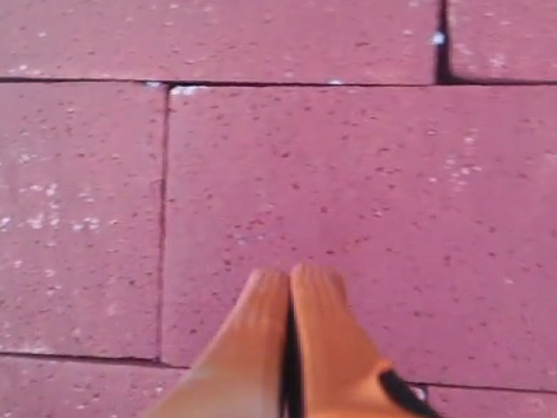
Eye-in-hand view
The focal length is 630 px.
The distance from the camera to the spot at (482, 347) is 10.0 in.
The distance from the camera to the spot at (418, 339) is 10.2 in.
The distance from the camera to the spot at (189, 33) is 10.3 in.
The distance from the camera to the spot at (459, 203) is 9.8 in.
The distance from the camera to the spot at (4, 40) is 10.9 in.
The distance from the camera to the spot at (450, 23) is 9.5 in.
